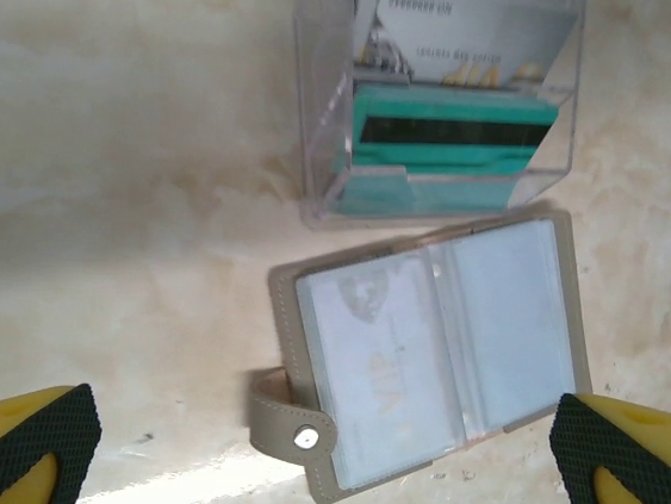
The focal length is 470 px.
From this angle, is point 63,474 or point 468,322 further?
point 468,322

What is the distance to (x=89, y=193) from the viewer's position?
0.572 ft

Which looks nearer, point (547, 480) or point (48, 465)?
point (48, 465)

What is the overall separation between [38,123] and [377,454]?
0.624 ft

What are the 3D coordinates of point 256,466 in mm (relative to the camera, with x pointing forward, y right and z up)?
(196, -33, -90)

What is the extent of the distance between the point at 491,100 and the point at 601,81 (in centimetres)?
13.0

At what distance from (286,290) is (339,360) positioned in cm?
3.7

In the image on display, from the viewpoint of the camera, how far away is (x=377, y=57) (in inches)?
6.71

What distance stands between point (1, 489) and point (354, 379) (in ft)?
0.48

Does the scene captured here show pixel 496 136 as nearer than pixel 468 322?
Yes

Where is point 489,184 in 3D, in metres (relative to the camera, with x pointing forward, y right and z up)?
(0.203, 0.066, 0.029)

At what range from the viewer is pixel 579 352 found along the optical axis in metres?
0.25

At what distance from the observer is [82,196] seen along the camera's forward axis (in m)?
0.17

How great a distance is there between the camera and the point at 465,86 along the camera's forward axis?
187 mm

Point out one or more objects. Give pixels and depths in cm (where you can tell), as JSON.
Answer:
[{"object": "pale credit card", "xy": [378, 365], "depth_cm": 20.6}, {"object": "card holder", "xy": [426, 353], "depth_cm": 21.4}, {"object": "clear plastic box", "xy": [437, 85]}]

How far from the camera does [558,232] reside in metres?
0.24

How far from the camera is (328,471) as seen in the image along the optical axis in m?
0.20

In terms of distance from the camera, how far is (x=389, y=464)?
0.678ft
